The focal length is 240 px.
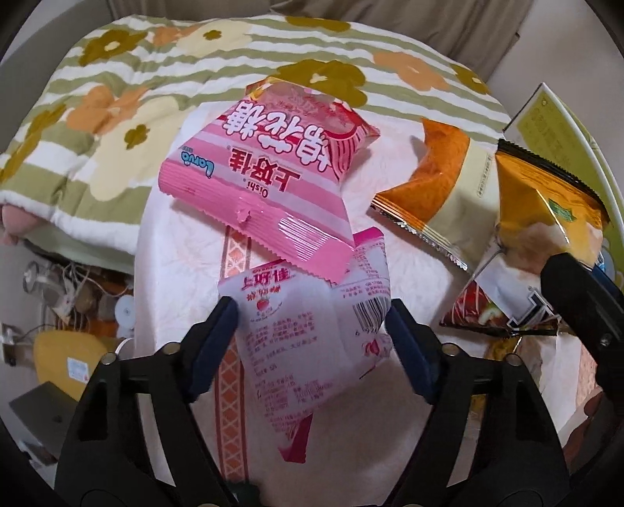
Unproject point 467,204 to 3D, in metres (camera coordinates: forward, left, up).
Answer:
(0.137, -0.105, 0.023)

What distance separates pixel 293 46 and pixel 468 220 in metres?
0.810

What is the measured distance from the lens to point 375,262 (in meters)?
0.113

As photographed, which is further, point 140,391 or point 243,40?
point 243,40

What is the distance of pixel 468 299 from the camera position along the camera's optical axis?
12.3 centimetres

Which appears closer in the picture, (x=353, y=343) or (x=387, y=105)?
(x=353, y=343)

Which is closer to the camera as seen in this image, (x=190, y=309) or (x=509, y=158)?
(x=509, y=158)

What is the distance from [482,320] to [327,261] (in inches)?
4.03

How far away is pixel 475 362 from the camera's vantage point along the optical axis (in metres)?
0.061

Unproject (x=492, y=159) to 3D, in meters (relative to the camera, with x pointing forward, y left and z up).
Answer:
(0.143, -0.143, 0.063)

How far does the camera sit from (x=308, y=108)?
11.9cm

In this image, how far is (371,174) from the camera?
19.0 cm

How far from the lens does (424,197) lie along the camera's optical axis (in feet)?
0.485

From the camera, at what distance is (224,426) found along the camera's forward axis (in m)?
0.107

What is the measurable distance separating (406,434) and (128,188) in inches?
20.32

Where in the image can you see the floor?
(103, 328)

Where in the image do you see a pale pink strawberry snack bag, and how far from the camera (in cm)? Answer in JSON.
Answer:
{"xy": [308, 343], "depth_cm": 9.5}

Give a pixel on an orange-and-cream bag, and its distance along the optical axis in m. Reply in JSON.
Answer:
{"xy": [440, 183], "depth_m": 0.141}

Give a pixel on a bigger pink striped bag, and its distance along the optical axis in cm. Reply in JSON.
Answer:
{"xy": [268, 176], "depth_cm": 11.7}

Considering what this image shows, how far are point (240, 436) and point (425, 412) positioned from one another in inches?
4.91

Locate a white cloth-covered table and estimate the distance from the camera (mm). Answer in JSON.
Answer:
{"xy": [175, 273], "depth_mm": 137}

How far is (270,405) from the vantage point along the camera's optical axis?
0.090 meters
